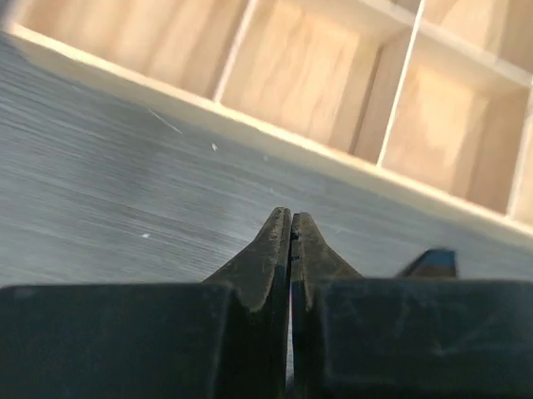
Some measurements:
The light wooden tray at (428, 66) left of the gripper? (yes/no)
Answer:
No
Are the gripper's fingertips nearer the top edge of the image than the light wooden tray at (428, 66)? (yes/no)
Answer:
No.
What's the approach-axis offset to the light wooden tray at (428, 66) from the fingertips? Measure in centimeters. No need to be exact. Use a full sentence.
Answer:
The forward distance from the fingertips along the gripper's pointing direction to the light wooden tray at (428, 66) is 19 cm.
